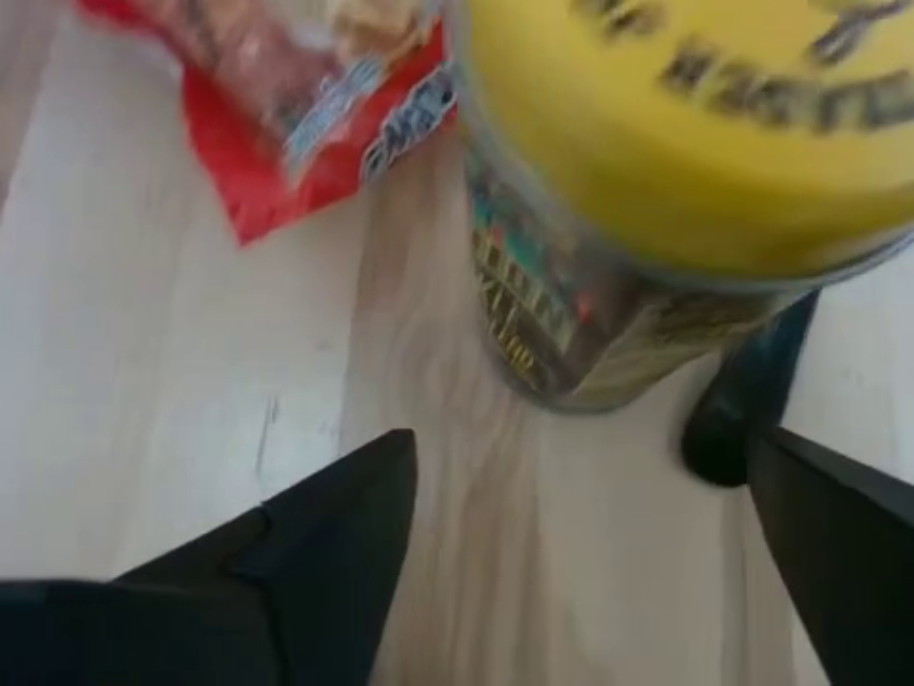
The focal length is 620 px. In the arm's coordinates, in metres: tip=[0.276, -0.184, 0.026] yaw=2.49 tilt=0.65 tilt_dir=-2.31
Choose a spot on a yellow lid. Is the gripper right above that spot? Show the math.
Yellow lid: at (686, 191)
Spot straight below the gripper: (570, 476)
Gap right in the image ≈ -0.004 m
Gap up in the image ≈ 0.011 m
Image right, in the arm's axes = (cos(yaw), sin(yaw)) = (cos(2.49), sin(2.49)) = (-0.795, 0.606)
Image up, in the arm's axes = (-sin(yaw), cos(yaw)) = (-0.606, -0.795)
Move = gap right × image right + gap up × image up = -0.004 × (-0.795, 0.606) + 0.011 × (-0.606, -0.795) = (-0.003, -0.011) m
New position = tip + move = (0.276, -0.184) + (-0.003, -0.011) = (0.273, -0.195) m
Length of the move = √((-0.003)² + (-0.011)²) = 0.011 m
Lined up (within 0.02 m)? 0.011 < 0.02, so yes
